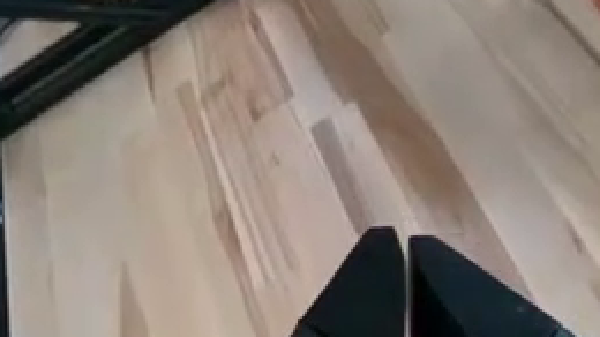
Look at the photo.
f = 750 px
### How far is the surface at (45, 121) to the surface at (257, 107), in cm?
My estimate is 27.2 centimetres.

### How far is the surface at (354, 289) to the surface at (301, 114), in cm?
My estimate is 55.5 centimetres.

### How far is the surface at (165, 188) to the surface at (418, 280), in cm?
My estimate is 59.5 centimetres.

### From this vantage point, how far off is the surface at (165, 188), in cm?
66.8 centimetres or so.

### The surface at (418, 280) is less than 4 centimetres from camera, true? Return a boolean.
False

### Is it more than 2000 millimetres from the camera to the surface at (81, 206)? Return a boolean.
False

